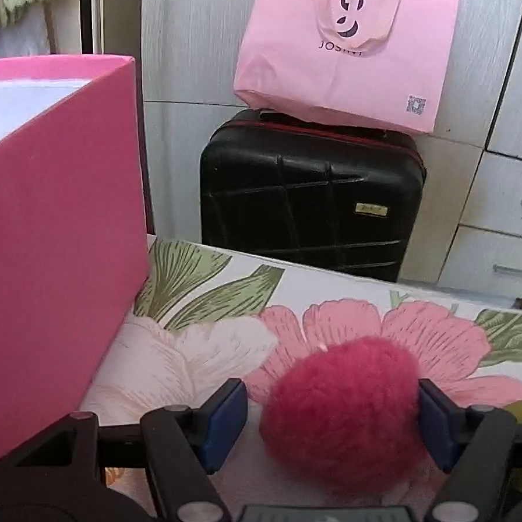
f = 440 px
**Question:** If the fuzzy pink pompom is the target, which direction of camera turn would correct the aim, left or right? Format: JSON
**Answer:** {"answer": "right"}

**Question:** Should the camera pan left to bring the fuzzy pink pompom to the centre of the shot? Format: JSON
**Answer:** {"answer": "no"}

